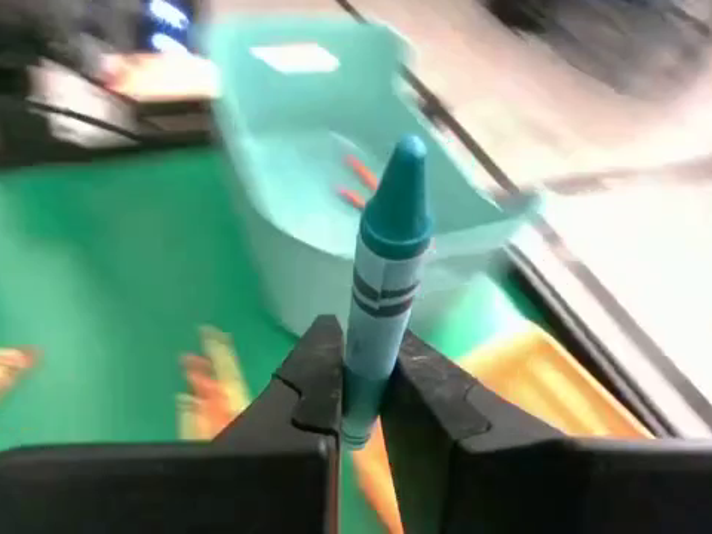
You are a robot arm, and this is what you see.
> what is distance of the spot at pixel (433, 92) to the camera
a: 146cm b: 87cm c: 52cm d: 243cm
d
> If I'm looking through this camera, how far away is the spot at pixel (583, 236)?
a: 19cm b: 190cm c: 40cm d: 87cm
b
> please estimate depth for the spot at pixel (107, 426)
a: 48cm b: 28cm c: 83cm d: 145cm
b
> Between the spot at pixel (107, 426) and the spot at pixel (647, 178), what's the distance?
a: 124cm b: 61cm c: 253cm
c
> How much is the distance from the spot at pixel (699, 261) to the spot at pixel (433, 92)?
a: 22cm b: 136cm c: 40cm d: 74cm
b
